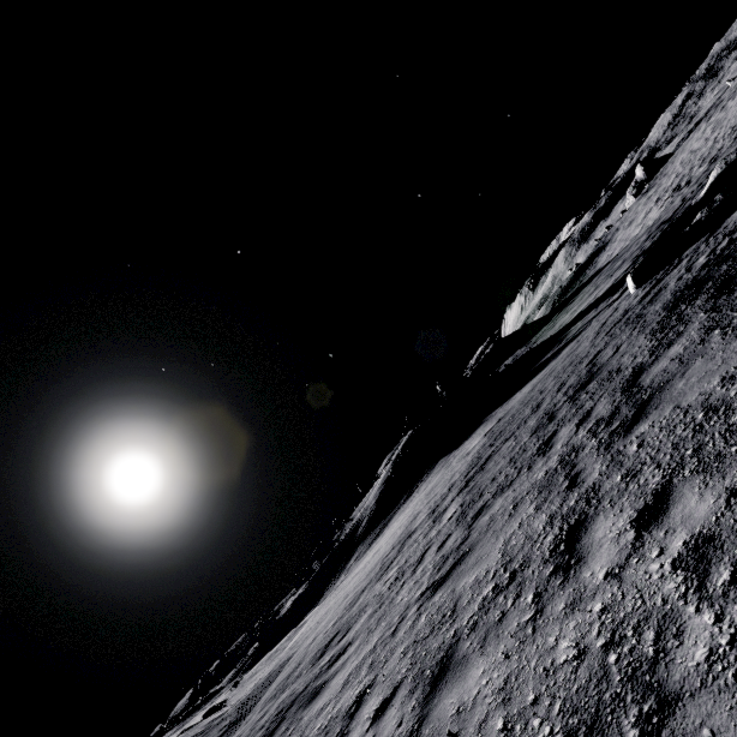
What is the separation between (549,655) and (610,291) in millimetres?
22407

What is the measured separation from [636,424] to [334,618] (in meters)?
11.8

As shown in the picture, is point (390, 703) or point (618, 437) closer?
point (390, 703)

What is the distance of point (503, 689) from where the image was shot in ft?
11.1

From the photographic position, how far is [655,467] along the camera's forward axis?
4.16 metres

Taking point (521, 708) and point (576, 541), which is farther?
point (576, 541)

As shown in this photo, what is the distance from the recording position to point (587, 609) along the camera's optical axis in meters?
3.31

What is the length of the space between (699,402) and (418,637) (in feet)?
16.3

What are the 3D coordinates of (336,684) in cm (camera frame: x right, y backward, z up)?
(-60, -733, -612)

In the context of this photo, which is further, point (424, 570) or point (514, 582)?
point (424, 570)

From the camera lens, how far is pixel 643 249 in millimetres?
25438

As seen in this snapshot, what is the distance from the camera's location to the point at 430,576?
7.61 m

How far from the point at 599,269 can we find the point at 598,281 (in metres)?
22.5

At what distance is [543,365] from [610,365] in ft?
33.5

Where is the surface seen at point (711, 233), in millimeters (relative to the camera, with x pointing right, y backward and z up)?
(10182, -11464, 3983)

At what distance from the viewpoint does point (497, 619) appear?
4.34 m

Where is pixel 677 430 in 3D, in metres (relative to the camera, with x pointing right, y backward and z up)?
(3.54, -4.39, -0.72)

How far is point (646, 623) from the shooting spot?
8.93 ft

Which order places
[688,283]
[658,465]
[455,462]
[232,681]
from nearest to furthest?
1. [658,465]
2. [688,283]
3. [455,462]
4. [232,681]

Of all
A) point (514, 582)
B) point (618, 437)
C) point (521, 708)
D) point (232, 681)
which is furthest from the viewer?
point (232, 681)

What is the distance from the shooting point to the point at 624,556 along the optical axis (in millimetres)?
3454

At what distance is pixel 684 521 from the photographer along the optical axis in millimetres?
3195

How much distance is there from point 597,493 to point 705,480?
1.48 meters
